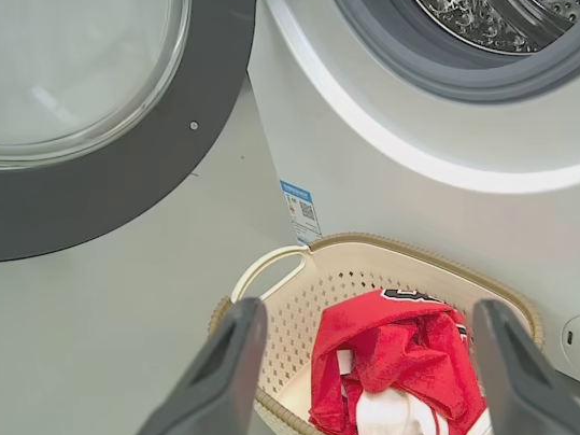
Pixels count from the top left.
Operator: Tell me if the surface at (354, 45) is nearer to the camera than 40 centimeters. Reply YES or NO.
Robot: NO.
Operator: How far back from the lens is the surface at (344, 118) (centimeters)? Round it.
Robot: About 56 centimeters.
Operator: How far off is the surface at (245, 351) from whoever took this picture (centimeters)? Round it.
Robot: About 10 centimeters.
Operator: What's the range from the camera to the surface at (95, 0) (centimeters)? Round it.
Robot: About 46 centimeters.
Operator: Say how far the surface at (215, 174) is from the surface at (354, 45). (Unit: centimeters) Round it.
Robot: About 64 centimeters.
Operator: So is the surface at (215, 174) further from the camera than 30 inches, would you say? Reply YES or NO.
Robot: YES.
